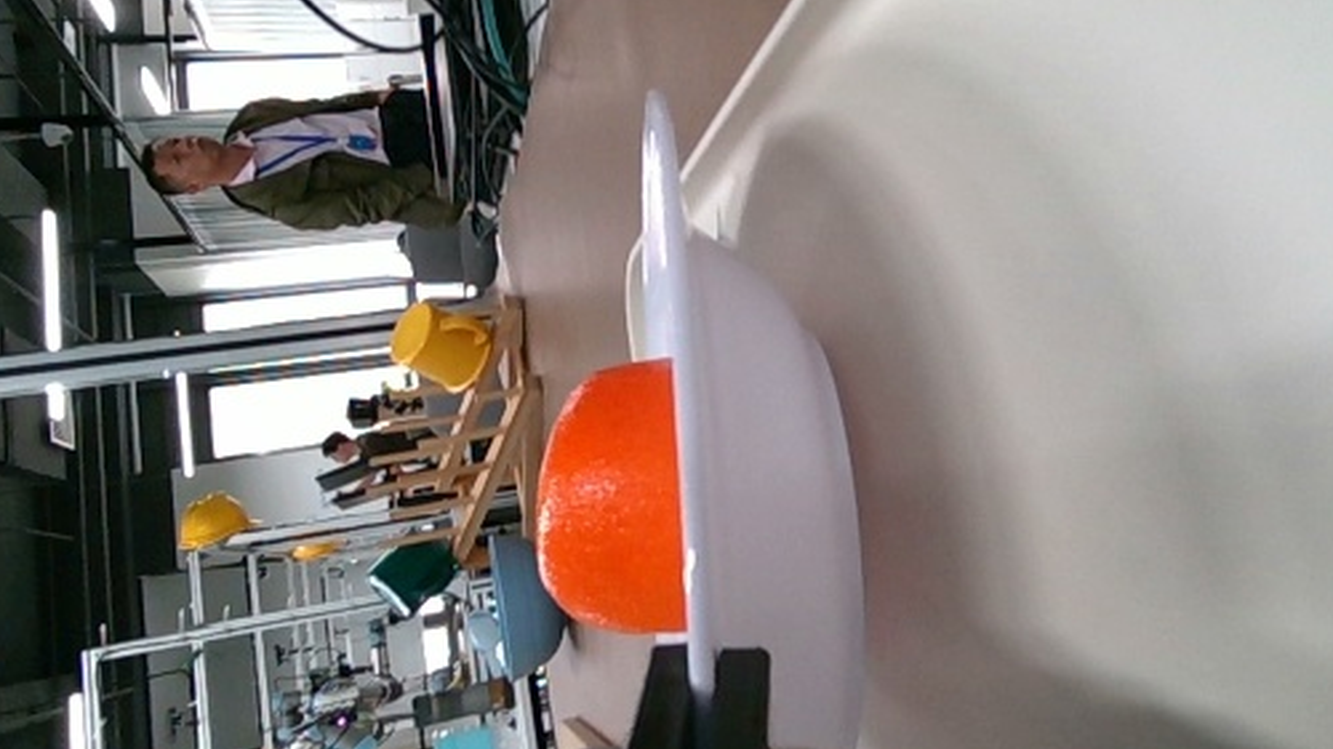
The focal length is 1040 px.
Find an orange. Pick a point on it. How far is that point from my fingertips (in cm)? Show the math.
Where the fingertips would meet: pixel (711, 699), depth ≈ 16.4 cm
Orange: pixel (609, 539), depth ≈ 23.9 cm
Ahead = object depth - fingertip depth = 23.9 - 16.4 = 7.5 cm
Right of the fingertips ≈ -2.9 cm
Down from the fingertips ≈ -1.0 cm
Total distance = √(ahead² + right² + down²) = √(7.5² + (-2.9)² + (-1.0)²) = 8.1 cm
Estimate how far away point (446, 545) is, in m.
1.106
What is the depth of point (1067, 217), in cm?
16.1
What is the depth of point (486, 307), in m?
1.016
